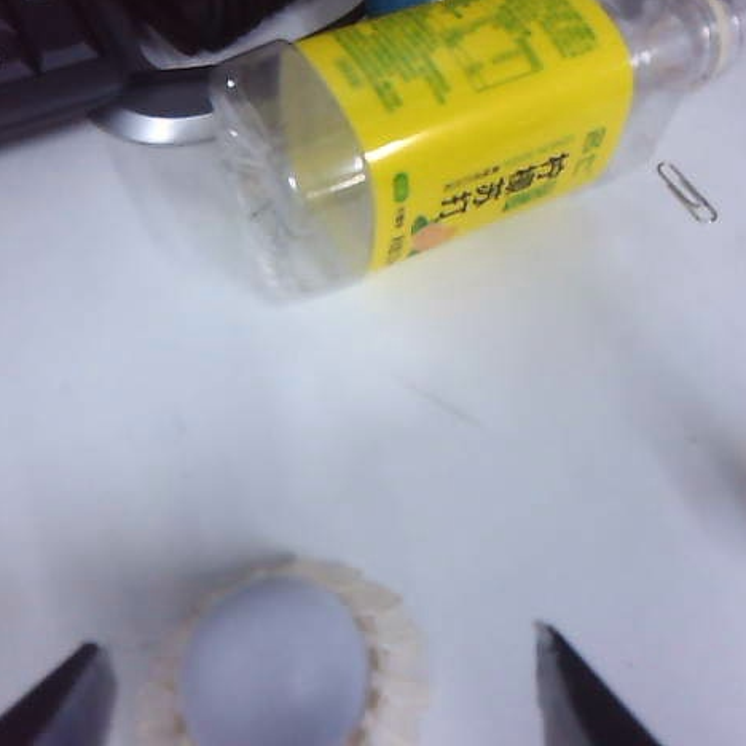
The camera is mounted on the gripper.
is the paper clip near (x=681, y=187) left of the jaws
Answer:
No.
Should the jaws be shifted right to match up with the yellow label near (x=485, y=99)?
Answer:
Yes.
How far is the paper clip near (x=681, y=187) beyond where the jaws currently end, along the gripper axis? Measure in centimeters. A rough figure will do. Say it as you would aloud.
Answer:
Nineteen centimetres.
